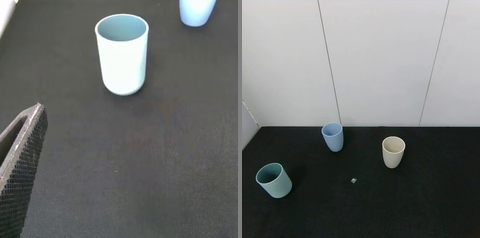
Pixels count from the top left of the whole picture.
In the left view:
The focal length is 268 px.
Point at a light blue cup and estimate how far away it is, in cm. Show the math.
Pixel: (198, 3)
Opposite edges: (179, 3), (215, 3)
Size in pixels = 215 - 179 = 36 px
True size ≈ 6.6 cm
Depth = focal length · true size / size in pixels = 268 · 6.6 / 36 = 49.1 cm
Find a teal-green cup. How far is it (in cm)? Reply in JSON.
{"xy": [122, 52], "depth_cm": 34.4}
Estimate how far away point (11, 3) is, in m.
0.605
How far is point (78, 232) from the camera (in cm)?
27.9
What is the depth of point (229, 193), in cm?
30.2
